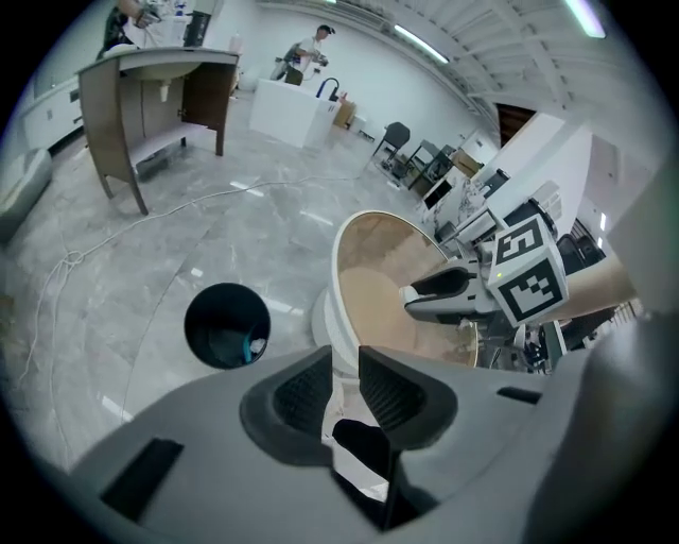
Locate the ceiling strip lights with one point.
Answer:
[419,43]

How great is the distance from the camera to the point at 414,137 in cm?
325.5

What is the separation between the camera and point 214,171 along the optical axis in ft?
2.607

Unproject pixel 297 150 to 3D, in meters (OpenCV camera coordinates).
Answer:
(-0.446, -1.223, 1.405)

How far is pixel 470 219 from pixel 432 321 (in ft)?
6.137

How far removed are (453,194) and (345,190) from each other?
4.187ft

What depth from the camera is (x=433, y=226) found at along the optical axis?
1902mm

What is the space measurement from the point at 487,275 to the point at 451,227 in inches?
81.06

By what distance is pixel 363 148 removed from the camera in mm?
2662

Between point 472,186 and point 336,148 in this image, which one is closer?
point 472,186

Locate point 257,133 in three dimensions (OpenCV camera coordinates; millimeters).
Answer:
(-881, -1428, 1273)

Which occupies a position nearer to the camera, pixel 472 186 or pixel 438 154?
pixel 472 186

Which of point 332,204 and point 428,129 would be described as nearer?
point 332,204

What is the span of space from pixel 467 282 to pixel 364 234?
426mm

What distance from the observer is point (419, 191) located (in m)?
2.660

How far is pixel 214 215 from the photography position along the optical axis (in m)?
0.672

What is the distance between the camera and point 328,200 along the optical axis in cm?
116.6

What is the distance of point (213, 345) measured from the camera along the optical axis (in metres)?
0.429
